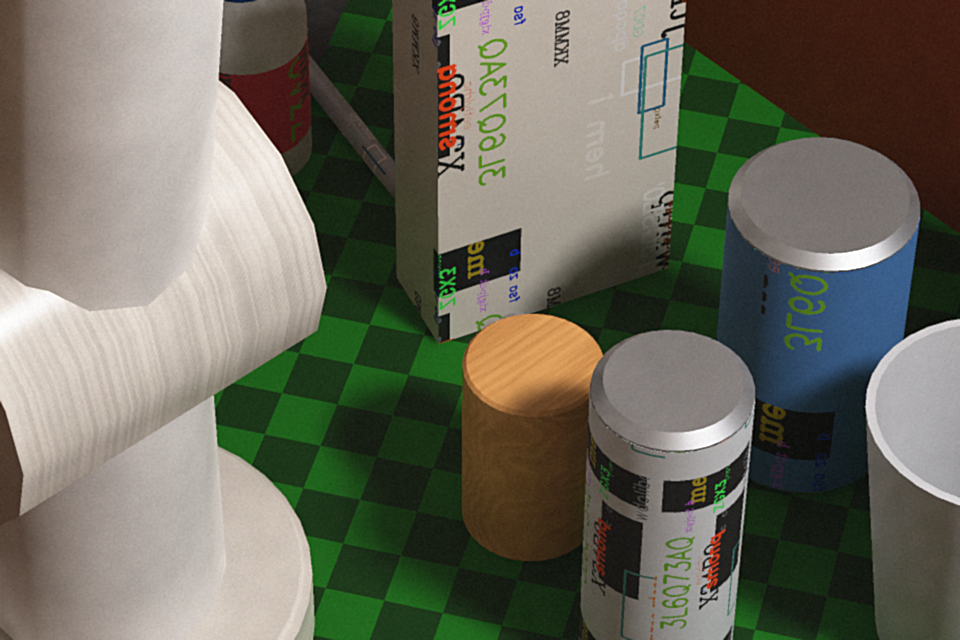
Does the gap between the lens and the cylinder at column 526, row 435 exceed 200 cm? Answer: no
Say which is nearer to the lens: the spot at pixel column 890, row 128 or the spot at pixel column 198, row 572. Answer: the spot at pixel column 198, row 572
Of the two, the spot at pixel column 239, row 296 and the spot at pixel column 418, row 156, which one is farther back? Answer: the spot at pixel column 418, row 156
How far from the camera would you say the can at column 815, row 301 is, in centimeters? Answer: 114.5 cm
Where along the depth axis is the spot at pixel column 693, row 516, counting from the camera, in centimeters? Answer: 108.5 cm
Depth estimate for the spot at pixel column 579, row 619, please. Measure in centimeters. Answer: 117.9 cm
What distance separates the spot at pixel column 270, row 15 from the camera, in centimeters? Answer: 128.0 cm
